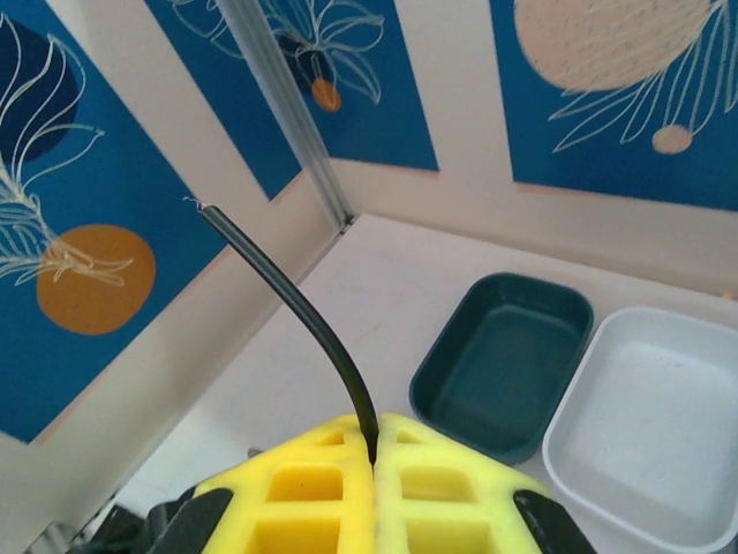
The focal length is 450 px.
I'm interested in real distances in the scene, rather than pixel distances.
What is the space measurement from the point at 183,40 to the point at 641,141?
0.619m

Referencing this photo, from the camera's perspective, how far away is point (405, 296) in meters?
0.749

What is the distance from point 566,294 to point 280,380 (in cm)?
43.9

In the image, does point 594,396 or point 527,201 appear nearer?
point 594,396

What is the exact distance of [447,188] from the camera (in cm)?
74.6

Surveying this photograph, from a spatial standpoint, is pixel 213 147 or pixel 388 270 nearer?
pixel 213 147

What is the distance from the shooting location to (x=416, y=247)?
0.816m

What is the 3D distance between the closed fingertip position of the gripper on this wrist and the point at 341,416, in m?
0.570

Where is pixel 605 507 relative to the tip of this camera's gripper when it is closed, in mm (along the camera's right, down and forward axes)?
(246, 204, 369)

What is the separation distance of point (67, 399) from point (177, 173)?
0.365m

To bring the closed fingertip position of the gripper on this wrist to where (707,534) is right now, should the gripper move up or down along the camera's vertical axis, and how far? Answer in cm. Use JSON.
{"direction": "down", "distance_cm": 20.8}

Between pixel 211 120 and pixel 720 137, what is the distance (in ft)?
2.175

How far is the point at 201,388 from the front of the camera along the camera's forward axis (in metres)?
0.813

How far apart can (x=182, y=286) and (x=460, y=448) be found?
2.427ft

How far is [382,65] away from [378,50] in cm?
2.2

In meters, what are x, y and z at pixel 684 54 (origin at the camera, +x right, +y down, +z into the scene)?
(0.297, -0.207, 0.419)

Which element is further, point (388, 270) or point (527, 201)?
point (388, 270)

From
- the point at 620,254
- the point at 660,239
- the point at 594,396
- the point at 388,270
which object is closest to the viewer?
the point at 594,396

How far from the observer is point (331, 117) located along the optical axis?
0.782 meters

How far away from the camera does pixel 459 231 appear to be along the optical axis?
80.6 centimetres

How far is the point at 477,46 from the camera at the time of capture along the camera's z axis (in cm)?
53.2

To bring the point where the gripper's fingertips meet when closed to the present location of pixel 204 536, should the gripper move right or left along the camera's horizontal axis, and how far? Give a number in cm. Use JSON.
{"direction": "left", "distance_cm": 2.1}

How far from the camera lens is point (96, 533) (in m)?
0.616

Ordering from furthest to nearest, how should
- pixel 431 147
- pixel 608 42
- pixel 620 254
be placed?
1. pixel 431 147
2. pixel 620 254
3. pixel 608 42

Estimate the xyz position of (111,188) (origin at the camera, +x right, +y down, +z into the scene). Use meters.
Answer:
(-0.353, -0.122, 0.622)

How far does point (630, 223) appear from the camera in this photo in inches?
23.19

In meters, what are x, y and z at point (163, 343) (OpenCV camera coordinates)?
(-0.334, 0.109, 0.741)
